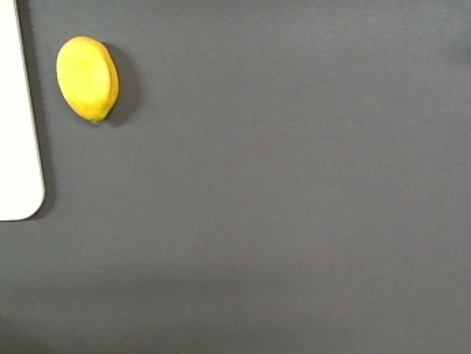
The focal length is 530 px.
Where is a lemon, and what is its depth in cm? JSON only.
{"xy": [87, 79], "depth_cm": 52.8}
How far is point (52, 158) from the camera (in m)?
0.581
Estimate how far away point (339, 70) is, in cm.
57.0
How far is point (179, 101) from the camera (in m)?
0.572
